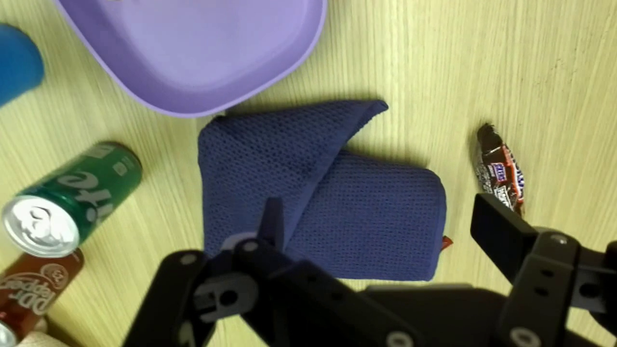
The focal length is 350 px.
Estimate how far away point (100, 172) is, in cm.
28.7
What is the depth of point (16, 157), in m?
0.347
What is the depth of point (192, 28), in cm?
28.8
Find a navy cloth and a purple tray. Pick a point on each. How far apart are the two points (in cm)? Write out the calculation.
Navy cloth: at (365, 203), depth: about 31.5 cm
Purple tray: at (194, 53), depth: about 29.7 cm
Gap across the image: about 19.4 cm
Depth gap = 31.5 - 29.7 = 1.8 cm
Distance = sqrt(gap across the image^2 + depth gap^2) = sqrt(19.4^2 + 1.8^2) = 19.5 cm
